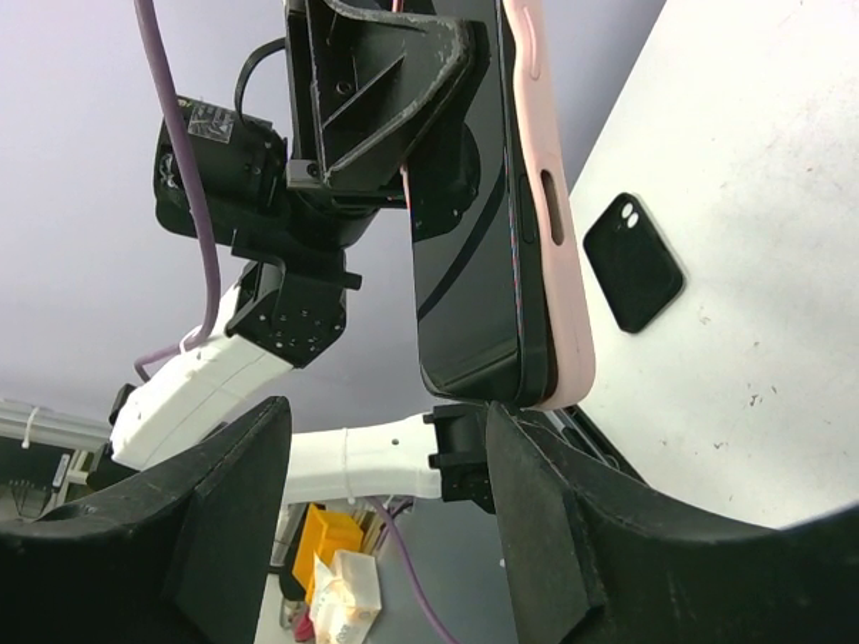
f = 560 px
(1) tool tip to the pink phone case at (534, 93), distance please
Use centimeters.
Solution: About 8.8 centimetres.
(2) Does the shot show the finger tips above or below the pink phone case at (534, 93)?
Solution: Below.
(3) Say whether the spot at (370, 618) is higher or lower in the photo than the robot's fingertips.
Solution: Lower.
